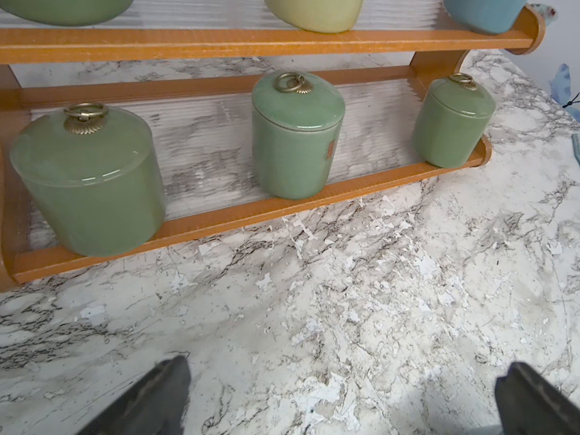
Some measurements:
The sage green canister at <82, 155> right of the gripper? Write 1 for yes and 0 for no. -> 0
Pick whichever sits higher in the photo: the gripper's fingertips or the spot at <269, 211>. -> the spot at <269, 211>
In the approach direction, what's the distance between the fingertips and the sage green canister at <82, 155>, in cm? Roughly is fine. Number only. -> 12
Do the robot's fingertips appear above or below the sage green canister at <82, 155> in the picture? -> below
